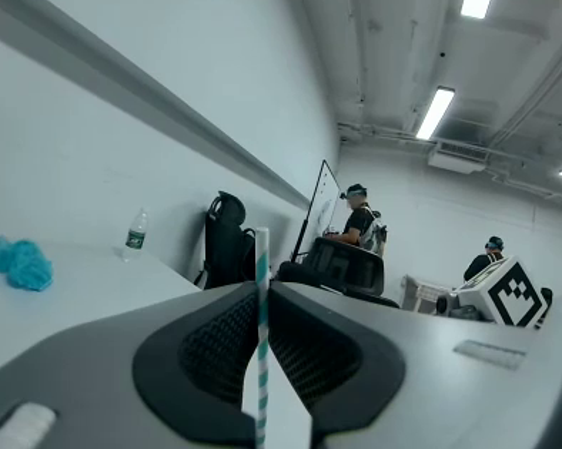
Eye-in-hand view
[INFO] 3D dist the spot at (378,14) to the spot at (337,67): 2.9 ft.
[INFO] lens-to-spot at (323,19) distance: 5.3 ft.
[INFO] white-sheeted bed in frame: False.
[INFO] measured depth of the teal-striped straw: 0.4 ft.
